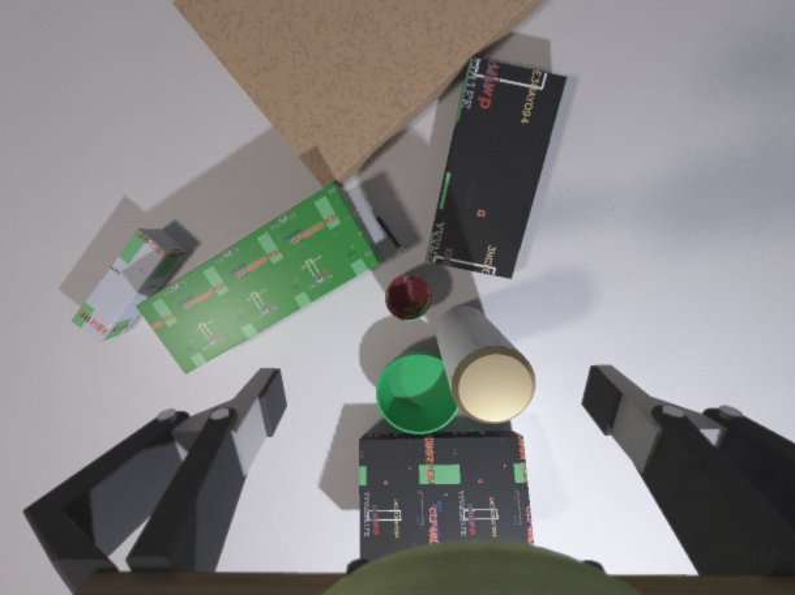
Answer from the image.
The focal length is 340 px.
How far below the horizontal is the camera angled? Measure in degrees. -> approx. 80°
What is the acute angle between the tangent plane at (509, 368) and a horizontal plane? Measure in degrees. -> approx. 0°
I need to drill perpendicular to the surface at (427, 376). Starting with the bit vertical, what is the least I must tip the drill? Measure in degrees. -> approx. 0°
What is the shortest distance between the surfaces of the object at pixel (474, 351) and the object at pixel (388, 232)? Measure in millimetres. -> approx. 72 mm
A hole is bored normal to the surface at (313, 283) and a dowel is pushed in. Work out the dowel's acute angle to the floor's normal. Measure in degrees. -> approx. 0°
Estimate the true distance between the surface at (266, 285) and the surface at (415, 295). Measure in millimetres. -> approx. 137 mm
